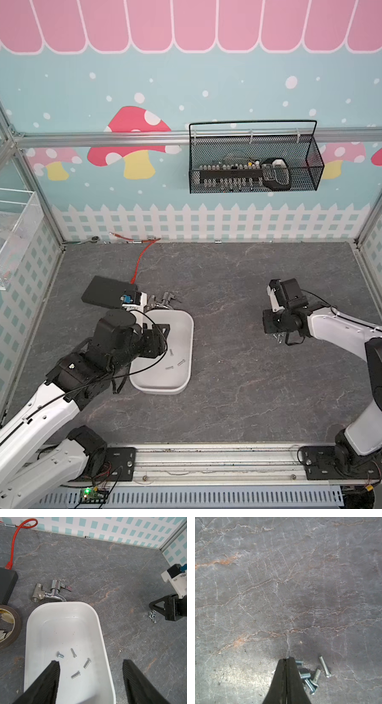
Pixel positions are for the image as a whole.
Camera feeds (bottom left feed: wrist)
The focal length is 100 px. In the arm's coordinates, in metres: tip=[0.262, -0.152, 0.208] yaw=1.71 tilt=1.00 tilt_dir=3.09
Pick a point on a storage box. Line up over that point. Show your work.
Storage box: pixel (39, 627)
Spot straight below the gripper: (67, 668)
Gap right in the picture: about -0.081 m
Gap up in the picture: about 0.087 m
Picture right, in the arm's axes = (cos(yaw), sin(yaw)) = (cos(1.71), sin(1.71)) = (-0.139, 0.990)
Picture up, in the arm's axes = (-sin(yaw), cos(yaw)) = (-0.990, -0.139)
Move = gap right * picture right + gap up * picture up = -0.081 * (-0.139, 0.990) + 0.087 * (-0.990, -0.139) = (-0.075, -0.092) m
New position = tip + move = (0.262, -0.152) + (-0.075, -0.092) = (0.187, -0.244) m
Distance to move = sqrt((-0.075)^2 + (-0.092)^2) = 0.119 m
Already lined up (within 0.02 m)? 0.119 >= 0.02, so no
